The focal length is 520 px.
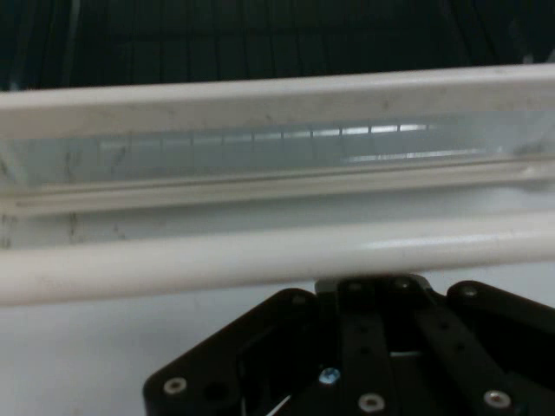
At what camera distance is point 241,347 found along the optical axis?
120 mm

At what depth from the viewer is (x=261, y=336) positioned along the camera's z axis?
0.408 ft

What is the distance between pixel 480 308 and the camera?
0.135 m

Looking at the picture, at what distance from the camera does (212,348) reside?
120 millimetres

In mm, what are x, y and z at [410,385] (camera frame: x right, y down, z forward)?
(27, 37, 109)

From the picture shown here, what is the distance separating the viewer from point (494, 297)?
0.459ft

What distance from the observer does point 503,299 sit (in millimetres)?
139

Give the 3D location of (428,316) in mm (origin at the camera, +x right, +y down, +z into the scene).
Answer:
(35, 25, 122)

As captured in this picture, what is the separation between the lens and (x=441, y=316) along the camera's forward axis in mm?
121

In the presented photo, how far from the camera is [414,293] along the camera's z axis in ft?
0.457

